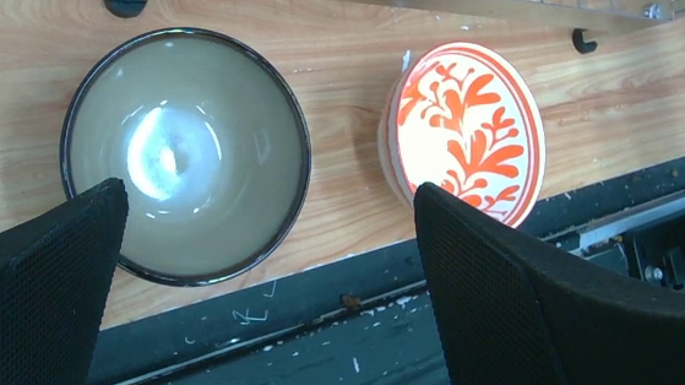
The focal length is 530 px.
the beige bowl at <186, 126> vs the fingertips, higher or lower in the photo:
higher
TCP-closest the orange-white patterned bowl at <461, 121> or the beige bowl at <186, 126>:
the beige bowl
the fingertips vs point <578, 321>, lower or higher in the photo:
higher
